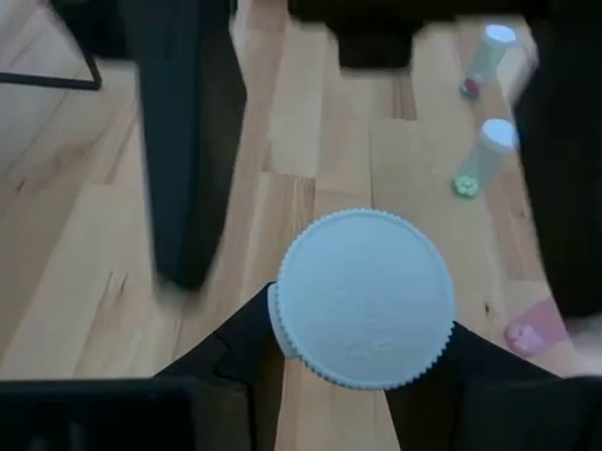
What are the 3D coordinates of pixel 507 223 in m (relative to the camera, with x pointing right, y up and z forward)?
(0.159, 0.001, 0.317)

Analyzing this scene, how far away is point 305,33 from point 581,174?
0.421 metres

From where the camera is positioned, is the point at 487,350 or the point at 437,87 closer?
the point at 487,350

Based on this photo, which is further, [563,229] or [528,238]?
[528,238]

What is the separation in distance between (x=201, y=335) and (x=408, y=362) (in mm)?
209

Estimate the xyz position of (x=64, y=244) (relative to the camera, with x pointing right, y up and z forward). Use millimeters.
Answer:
(-164, -13, 274)

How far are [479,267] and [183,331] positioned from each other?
208 mm

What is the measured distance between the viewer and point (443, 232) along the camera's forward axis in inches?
12.08

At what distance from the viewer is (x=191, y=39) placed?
0.076m

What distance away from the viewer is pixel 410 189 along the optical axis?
1.074 feet

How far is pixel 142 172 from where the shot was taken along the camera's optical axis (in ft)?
1.032

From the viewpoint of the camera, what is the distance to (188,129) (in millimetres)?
73

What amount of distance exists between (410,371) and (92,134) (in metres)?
0.345

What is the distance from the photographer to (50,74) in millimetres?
368

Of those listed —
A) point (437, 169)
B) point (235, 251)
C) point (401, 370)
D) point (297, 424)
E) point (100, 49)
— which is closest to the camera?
point (401, 370)

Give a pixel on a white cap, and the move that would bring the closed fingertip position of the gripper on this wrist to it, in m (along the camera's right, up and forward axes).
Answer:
[361, 297], offset (0.002, 0.009, -0.048)

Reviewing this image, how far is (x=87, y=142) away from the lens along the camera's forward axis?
0.327 metres

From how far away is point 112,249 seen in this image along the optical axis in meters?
0.275
